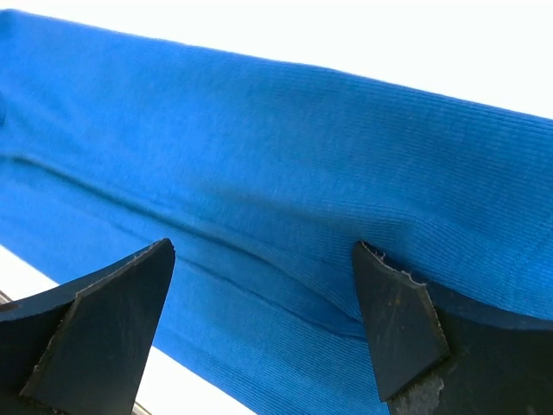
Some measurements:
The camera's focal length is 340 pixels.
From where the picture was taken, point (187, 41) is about sixteen centimetres away.
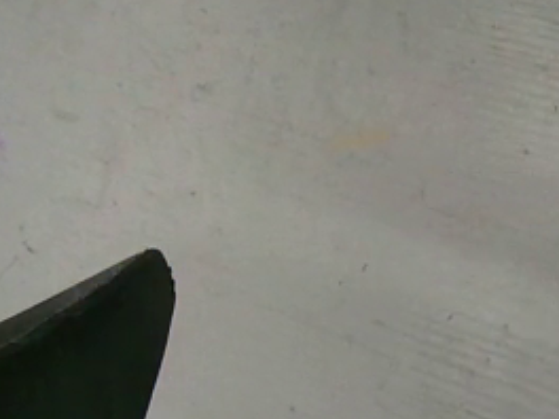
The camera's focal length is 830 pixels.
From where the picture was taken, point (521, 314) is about twenty-seven centimetres away.
